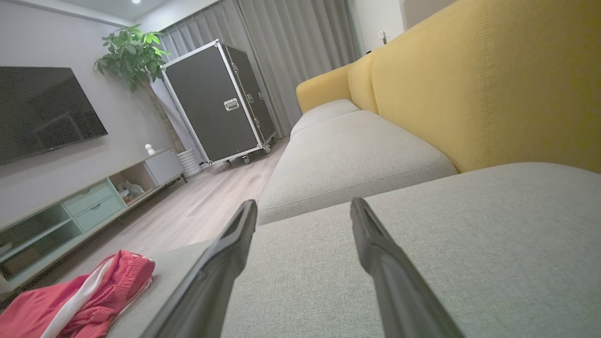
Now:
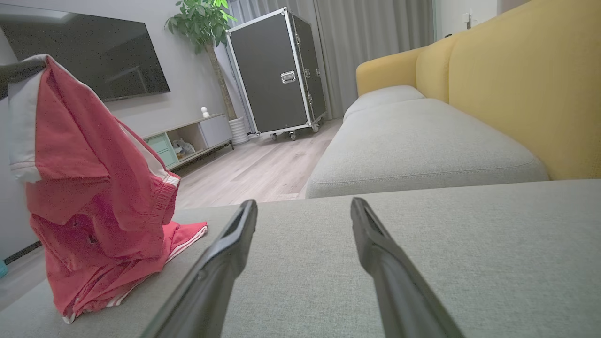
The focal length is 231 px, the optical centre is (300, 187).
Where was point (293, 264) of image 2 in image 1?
[232, 299]
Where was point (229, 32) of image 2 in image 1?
[164, 68]
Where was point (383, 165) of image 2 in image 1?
[320, 182]
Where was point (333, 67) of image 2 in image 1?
[274, 89]
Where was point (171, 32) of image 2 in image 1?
[101, 73]
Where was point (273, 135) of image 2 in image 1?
[226, 162]
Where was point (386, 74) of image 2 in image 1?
[323, 91]
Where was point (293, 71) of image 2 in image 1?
[235, 98]
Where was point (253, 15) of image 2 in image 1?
[188, 48]
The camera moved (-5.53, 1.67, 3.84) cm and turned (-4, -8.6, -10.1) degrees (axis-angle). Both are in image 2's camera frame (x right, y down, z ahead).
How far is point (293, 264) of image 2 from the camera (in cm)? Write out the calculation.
In image 1: (232, 299)
Lens distortion: small
Without the rotation = (232, 299) rotated by (4, 8.6, 10.1) degrees = (254, 266)
Disparity in x = 254 − 293 = -39 px
Pixels from centre = 254 − 300 = -46 px
Depth = (focal length × move right − pixels from centre × move ahead) / disparity = (231 × (-5.53) − (-46) × 3.84) / (-39) = (-1277.43 − (-176.64)) / (-39) = -1100.79 / (-39) = 28.2 cm
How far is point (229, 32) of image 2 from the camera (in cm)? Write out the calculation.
In image 1: (164, 68)
Lens distortion: small
Without the rotation = (164, 68) rotated by (4, 8.6, 10.1) degrees = (226, 37)
Disparity in y = 37 − 32 = 5 px, too small to triangulate
Depth by eye ≈ 244.3 cm
